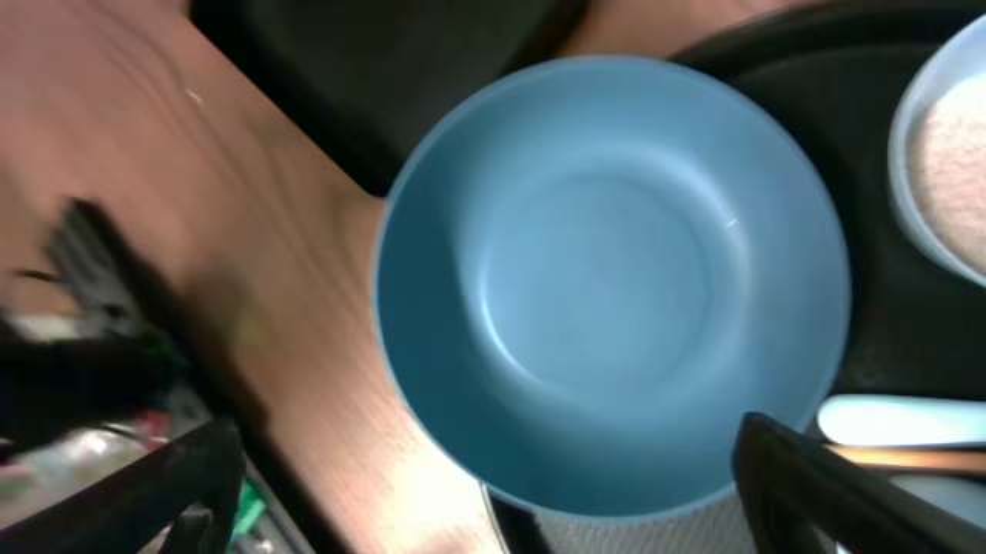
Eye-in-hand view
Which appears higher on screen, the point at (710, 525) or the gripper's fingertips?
the gripper's fingertips
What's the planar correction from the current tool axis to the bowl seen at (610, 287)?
right: 6.5cm, then down: 4.7cm
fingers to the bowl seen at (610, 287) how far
18.9cm
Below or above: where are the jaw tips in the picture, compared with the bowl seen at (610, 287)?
below
